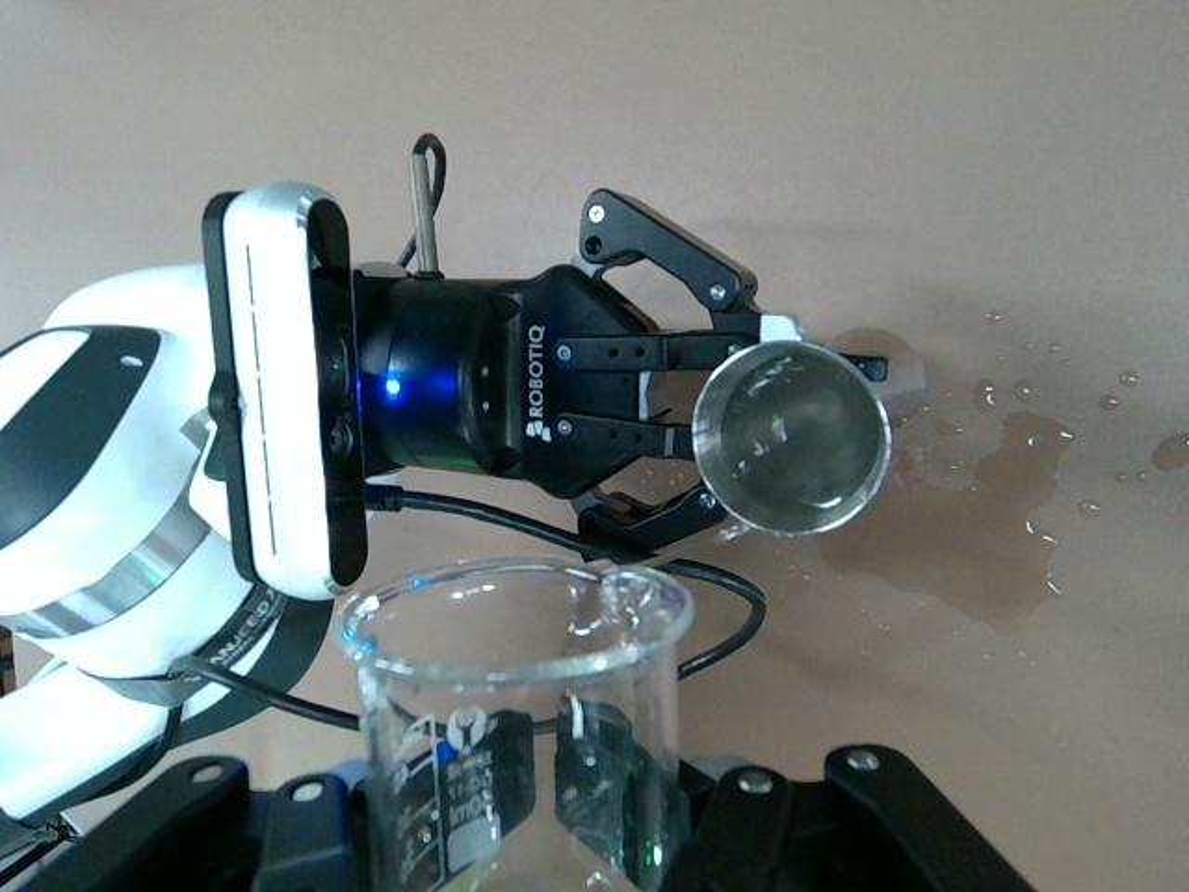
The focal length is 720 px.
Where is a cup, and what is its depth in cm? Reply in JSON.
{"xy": [517, 679], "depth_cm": 9.7}
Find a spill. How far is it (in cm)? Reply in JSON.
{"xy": [959, 547], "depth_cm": 37.0}
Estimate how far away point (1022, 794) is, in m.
0.370
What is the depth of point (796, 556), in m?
0.417
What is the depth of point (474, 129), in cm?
49.7
